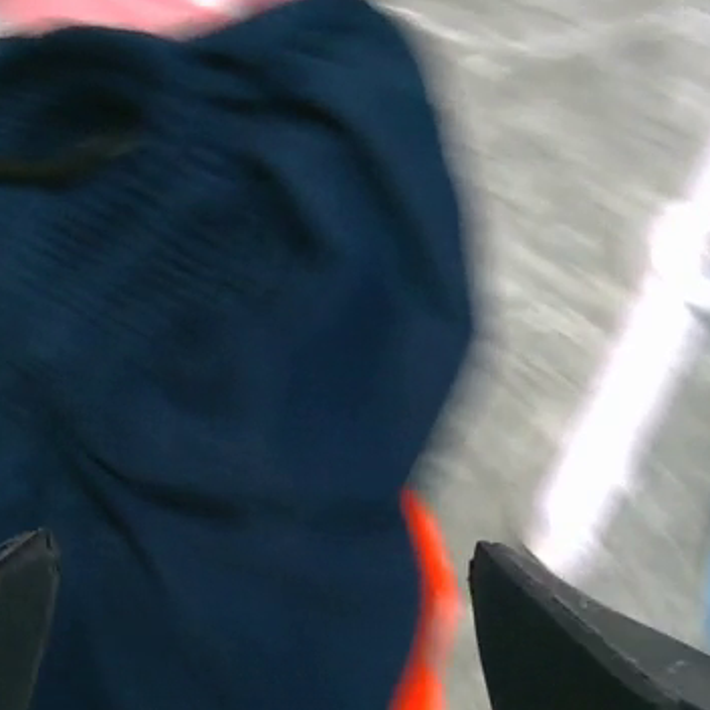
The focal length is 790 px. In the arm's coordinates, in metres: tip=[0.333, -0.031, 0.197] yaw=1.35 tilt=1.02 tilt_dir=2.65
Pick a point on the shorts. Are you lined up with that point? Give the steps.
Shorts: at (138, 378)
Spot straight below the gripper: (175, 547)
Error right in the image ≈ -0.007 m
Error up in the image ≈ 0.049 m
Image right, in the arm's axes = (cos(yaw), sin(yaw)) = (cos(1.35), sin(1.35)) = (0.219, 0.976)
Image up, in the arm's axes = (-sin(yaw), cos(yaw)) = (-0.976, 0.219)
Move = error right × image right + error up × image up = -0.007 × (0.219, 0.976) + 0.049 × (-0.976, 0.219) = (-0.049, 0.004) m
Goal = tip + move = (0.333, -0.031) + (-0.049, 0.004) = (0.284, -0.027) m
Length of the move = √((-0.049)² + 0.004²) = 0.049 m
Lined up (within 0.02 m)? 0.049 ≥ 0.02, so no
